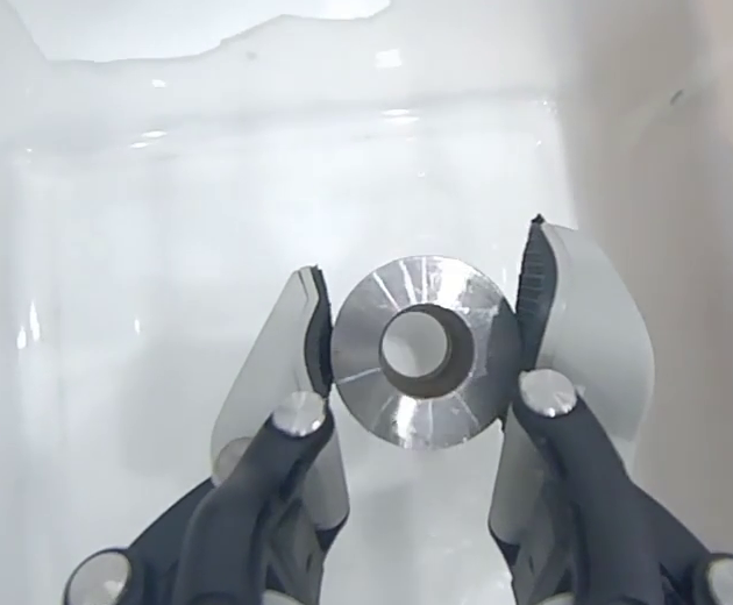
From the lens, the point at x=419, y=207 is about 171 millimeters away.
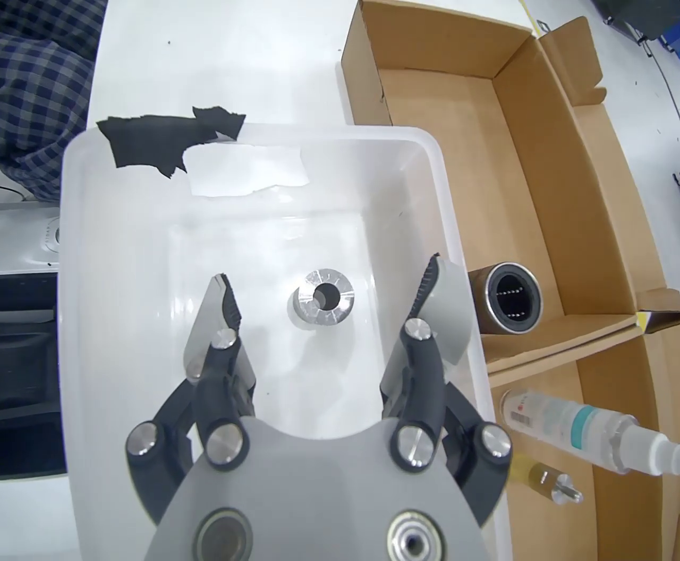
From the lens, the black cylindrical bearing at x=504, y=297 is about 186 millimeters away.
